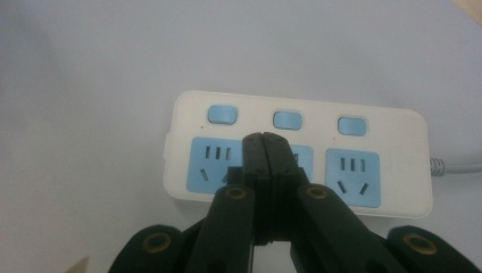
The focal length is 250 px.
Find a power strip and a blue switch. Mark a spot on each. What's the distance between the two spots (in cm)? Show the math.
Power strip: at (360, 145), depth ≈ 15.8 cm
Blue switch: at (222, 113), depth ≈ 16.0 cm
Difference in the image plane ≈ 9.1 cm
Depth difference = 16.0 - 15.8 = 0.2 cm
Distance = √(difference in the image plane² + depth difference²) = √(9.1² + 0.2²) = 9.1 cm
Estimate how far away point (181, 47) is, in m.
0.203
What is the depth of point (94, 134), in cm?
18.6
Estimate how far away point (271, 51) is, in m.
0.204
